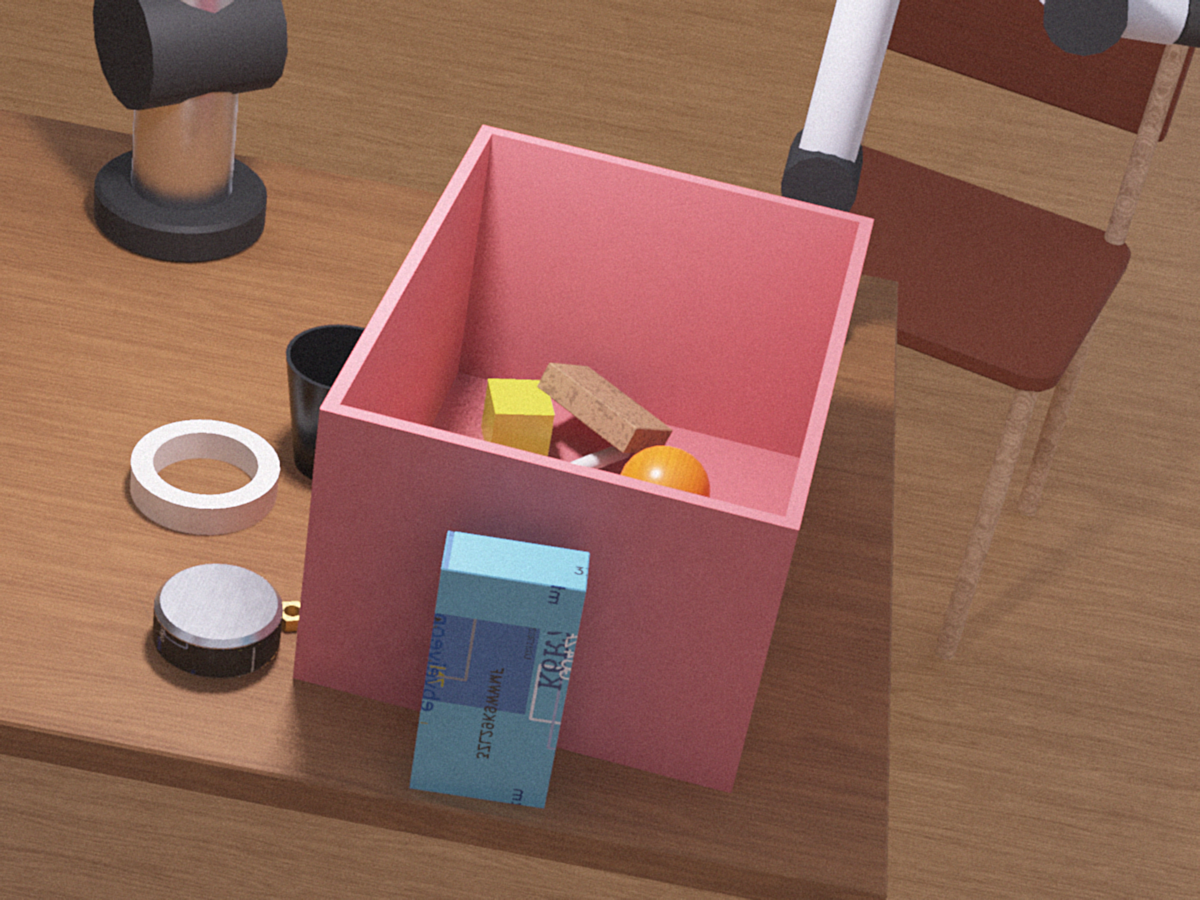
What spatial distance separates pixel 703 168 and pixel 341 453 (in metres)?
2.699

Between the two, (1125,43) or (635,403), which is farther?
(1125,43)

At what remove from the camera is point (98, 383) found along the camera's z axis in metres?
1.781

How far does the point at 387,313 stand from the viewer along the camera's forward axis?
151.7 centimetres

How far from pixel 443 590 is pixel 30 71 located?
2835mm

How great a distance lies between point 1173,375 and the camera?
3.746 m

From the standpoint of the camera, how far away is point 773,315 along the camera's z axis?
5.813 feet

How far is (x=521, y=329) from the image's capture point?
5.993 ft

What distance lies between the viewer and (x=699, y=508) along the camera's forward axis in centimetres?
140.2

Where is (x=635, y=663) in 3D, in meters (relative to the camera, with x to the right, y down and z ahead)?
(0.023, 0.136, 1.479)

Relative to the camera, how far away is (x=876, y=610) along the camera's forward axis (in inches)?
66.99

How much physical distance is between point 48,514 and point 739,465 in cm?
52.8

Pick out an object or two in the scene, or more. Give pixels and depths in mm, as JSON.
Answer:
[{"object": "block", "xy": [517, 415], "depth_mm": 1750}, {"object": "can", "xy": [217, 621], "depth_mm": 1528}]

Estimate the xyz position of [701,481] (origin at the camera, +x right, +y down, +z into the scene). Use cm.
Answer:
(7.3, 2.3, 168.6)

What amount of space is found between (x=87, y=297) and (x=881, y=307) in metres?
0.683

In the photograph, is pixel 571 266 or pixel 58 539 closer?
pixel 58 539

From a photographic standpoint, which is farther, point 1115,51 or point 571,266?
point 1115,51

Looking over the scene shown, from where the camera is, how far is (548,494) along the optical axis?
4.658 feet
